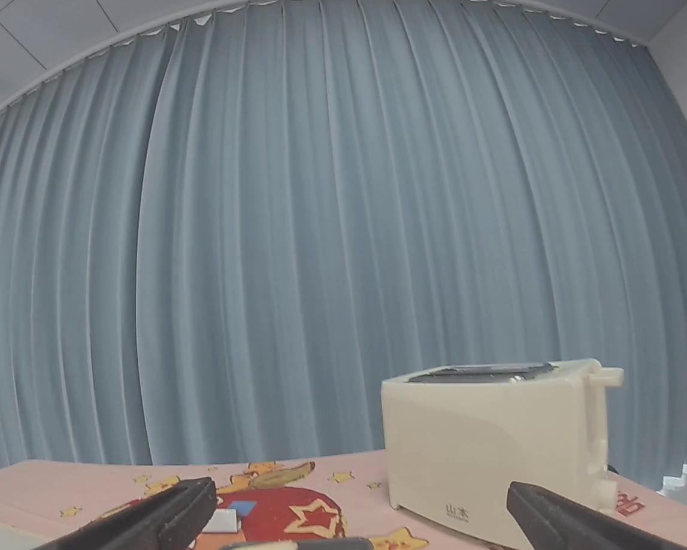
How far is point <278, 464> from me, looking through this camera, in inches? Answer: 20 inches.
point <554, 86> or point <346, 243> nearer to camera Answer: Point <346, 243>.
Relative to the camera, is point <302, 83> farther off than point <374, 311>? Answer yes or no. Answer: Yes.
Estimate the camera's range to point <569, 207>. Measure in inches. Answer: 46 inches.
What depth would a depth sensor at the camera report for point <147, 173>, in inches? Answer: 47 inches.
